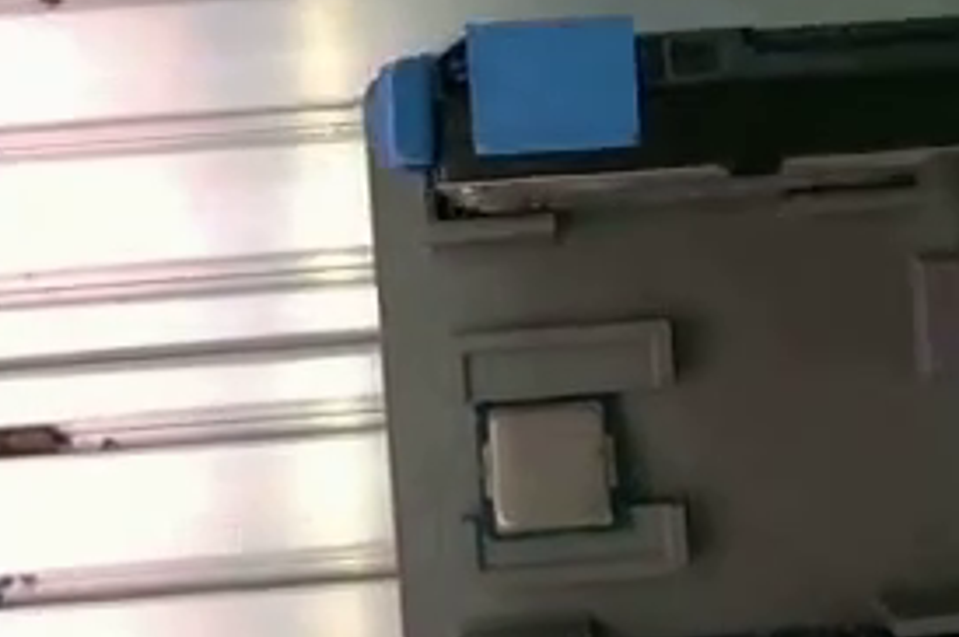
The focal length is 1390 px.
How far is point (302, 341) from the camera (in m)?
0.373
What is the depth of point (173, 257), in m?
0.373
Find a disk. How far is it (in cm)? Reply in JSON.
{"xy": [733, 89], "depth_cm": 22.1}
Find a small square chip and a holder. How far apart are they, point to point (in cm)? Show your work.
Small square chip: pixel (547, 460), depth ≈ 35.6 cm
Holder: pixel (855, 488), depth ≈ 36.7 cm
Offset across the image ≈ 8.2 cm
Depth offset = 36.7 − 35.6 = 1.1 cm
Total distance = √(offset across the image² + depth offset²) = √(8.2² + 1.1²) = 8.3 cm
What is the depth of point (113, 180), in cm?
37.3
